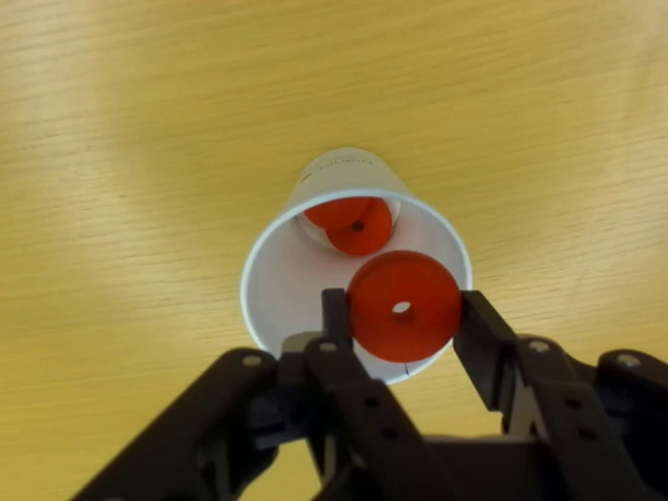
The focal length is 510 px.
- How far is the white cup at pixel (281, 278) from where the picture was taken?
[A] 54.9 cm [B] 36.6 cm [C] 24.4 cm [D] 16.3 cm
- C
- Say the depth of the spot at pixel (346, 21).
[A] 25.3 cm [B] 2.7 cm [C] 5.7 cm [D] 12.0 cm
- A
- is the spot at pixel (376, 149) behind the spot at pixel (192, 378) depth-wise
[A] Yes [B] No
- B
- Work out how far the spot at pixel (56, 89) is from the camera's viewpoint.
[A] 58.1 cm [B] 126.7 cm [C] 26.6 cm [D] 12.2 cm
- C
- Tell me which of the spot at pixel (559, 433) and the spot at pixel (570, 32) sits nearer to the lens.
[A] the spot at pixel (559, 433) [B] the spot at pixel (570, 32)
- A
- Distance between the white cup at pixel (281, 278) and the spot at pixel (570, 32) please
[A] 18.6 cm [B] 9.1 cm [C] 38.0 cm [D] 77.9 cm
- A
